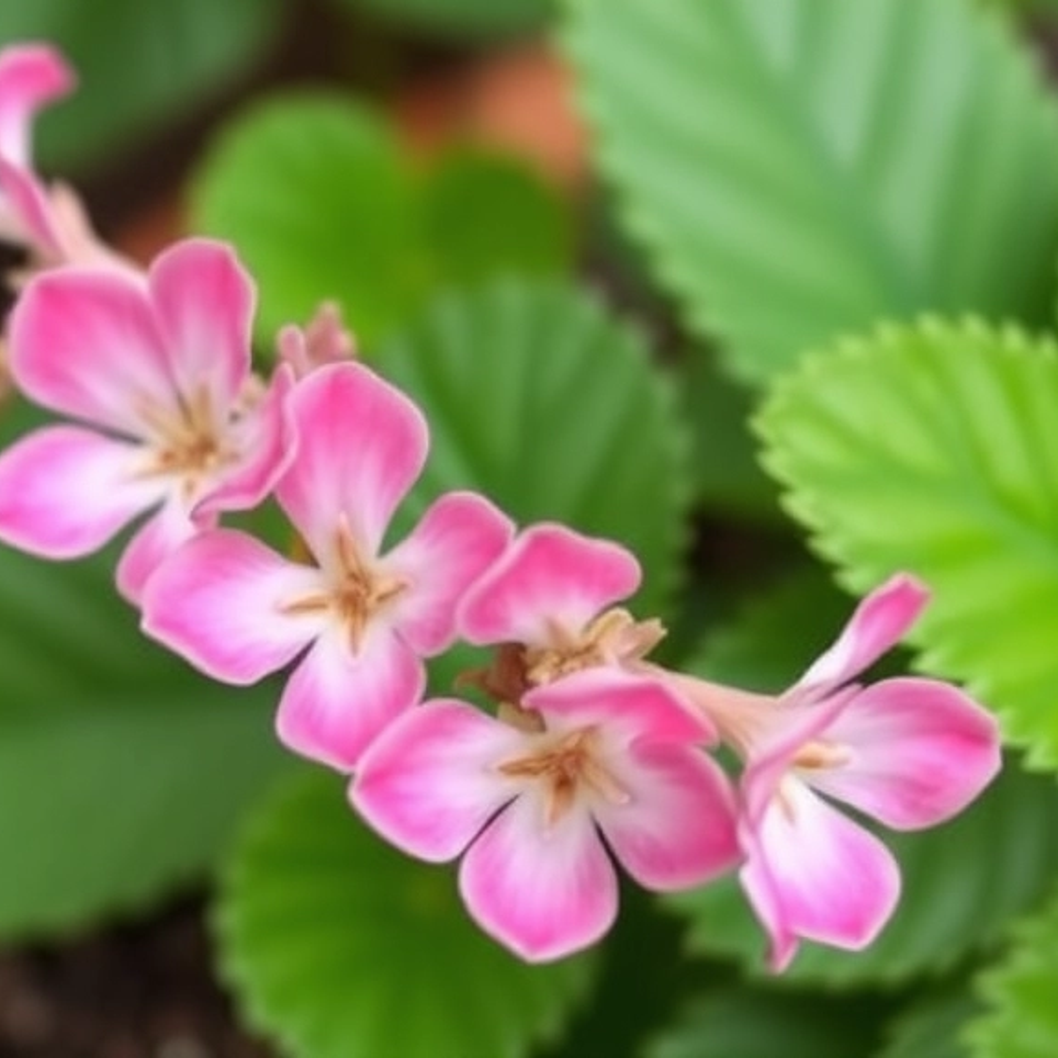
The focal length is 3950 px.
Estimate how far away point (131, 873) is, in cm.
36.5
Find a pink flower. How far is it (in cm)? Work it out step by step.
Pixel: (342, 579)
Edges: (278, 737), (410, 401)
Size in pixels = √((410 − 278)² + (737 − 401)²) = 361 px
True size ≈ 2.2 cm
Depth = focal length × true size ÷ size in pixels = 3950 × 2.2 ÷ 361 = 24.1 cm
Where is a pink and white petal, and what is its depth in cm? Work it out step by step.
Pixel: (351, 456)
Edges: (329, 561), (366, 368)
Size in pixels = √((366 − 329)² + (561 − 368)²) = 197 px
True size ≈ 1.2 cm
Depth = focal length × true size ÷ size in pixels = 3950 × 1.2 ÷ 197 = 24.1 cm
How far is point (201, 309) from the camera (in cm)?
24.8
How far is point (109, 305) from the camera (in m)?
0.253
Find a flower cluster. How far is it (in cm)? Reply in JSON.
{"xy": [417, 592], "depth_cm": 24.1}
